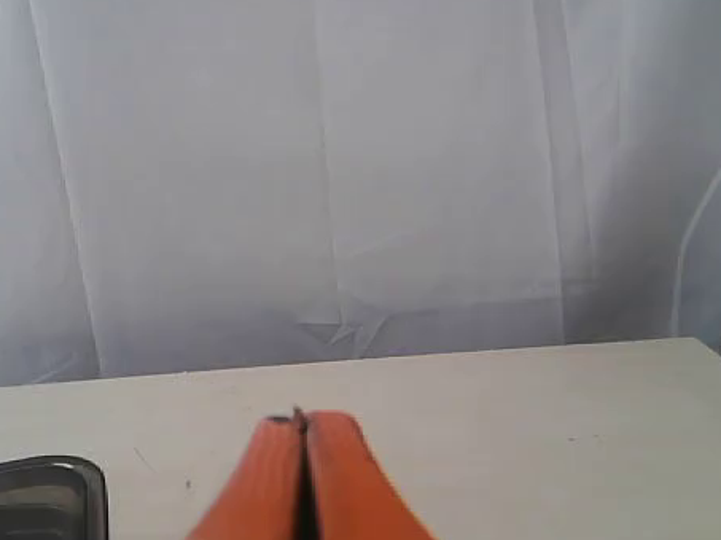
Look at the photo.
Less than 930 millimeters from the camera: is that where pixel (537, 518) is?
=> Yes
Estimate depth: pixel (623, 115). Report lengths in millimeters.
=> Roughly 746 millimeters from the viewpoint.
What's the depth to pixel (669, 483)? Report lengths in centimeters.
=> 52.6 centimeters.
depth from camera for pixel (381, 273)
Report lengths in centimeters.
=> It's roughly 78.4 centimeters from the lens.
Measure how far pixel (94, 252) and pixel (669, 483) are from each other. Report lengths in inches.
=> ~20.9 inches
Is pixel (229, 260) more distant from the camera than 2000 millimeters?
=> No
